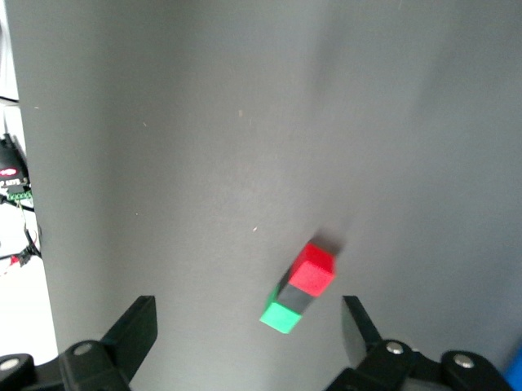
Straight-line distance, the green cube at x=279, y=316 to the black cube at x=297, y=295: 3.9 cm.
The camera sees the red cube at x=311, y=270 at a depth of 33.0 cm.
The span of the red cube at x=311, y=270 from edge to edge is 4.5 cm.
